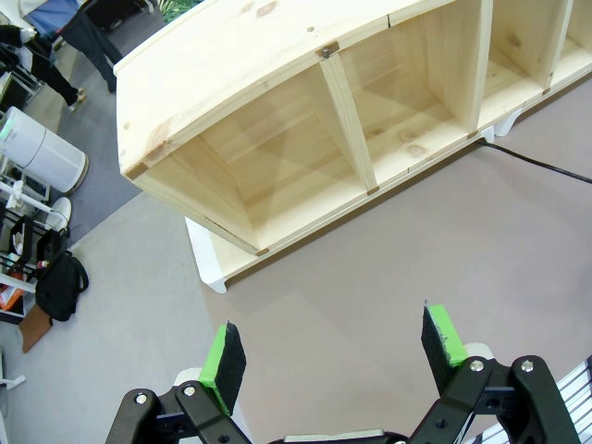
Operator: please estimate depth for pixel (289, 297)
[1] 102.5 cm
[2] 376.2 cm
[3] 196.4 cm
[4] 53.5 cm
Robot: [4]
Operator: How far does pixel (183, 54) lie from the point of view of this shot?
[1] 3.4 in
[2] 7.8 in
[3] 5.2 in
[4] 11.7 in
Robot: [4]
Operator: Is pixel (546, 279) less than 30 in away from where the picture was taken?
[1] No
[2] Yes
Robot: [2]
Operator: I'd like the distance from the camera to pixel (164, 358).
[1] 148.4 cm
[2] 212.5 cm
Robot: [1]
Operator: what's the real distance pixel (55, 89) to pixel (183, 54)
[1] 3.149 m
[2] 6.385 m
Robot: [1]
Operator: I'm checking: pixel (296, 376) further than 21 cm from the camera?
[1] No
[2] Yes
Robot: [2]
